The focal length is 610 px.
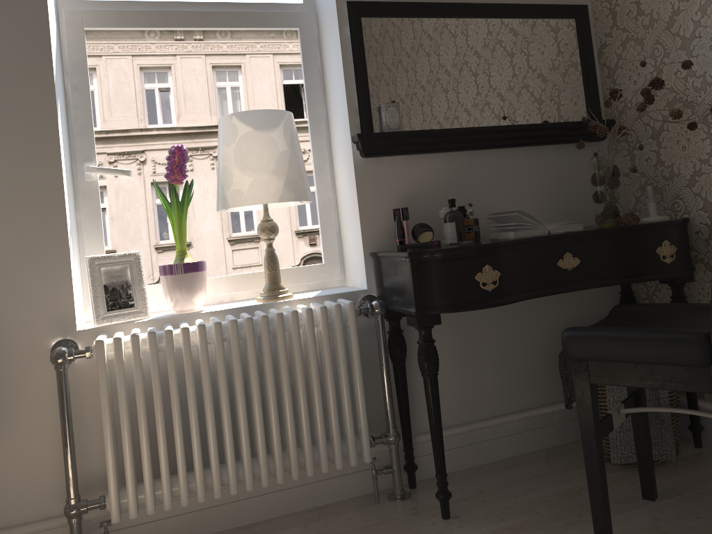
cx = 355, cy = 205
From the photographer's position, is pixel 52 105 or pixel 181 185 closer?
pixel 52 105

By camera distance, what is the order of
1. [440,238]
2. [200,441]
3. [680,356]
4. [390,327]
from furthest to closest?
1. [440,238]
2. [390,327]
3. [200,441]
4. [680,356]

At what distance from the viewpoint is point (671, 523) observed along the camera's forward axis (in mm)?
1708

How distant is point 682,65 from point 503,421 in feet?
4.58

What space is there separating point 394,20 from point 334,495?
1697mm

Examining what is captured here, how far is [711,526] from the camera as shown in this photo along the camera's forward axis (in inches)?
65.7

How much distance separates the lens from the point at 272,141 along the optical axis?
6.75 ft

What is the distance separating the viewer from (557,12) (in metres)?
2.51

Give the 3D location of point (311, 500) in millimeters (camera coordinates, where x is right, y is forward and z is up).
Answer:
(-147, 2050, -986)

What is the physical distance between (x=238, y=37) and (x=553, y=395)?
185 centimetres

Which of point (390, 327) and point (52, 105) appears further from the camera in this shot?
point (390, 327)

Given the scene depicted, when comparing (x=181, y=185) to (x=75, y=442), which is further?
(x=181, y=185)

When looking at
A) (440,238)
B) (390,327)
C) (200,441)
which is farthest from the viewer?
(440,238)

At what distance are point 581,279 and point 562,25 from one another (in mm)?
1111

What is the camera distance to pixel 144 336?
183 centimetres

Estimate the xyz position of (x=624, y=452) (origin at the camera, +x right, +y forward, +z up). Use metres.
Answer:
(0.89, 2.05, -0.83)

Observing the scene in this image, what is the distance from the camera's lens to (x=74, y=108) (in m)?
2.15

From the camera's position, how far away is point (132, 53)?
7.34ft

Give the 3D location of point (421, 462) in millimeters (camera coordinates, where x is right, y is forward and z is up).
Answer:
(233, 2180, -913)

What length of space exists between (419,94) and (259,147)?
2.15ft

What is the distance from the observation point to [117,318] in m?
1.95

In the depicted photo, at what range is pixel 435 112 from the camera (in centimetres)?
231

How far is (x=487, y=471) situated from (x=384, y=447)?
15.3 inches
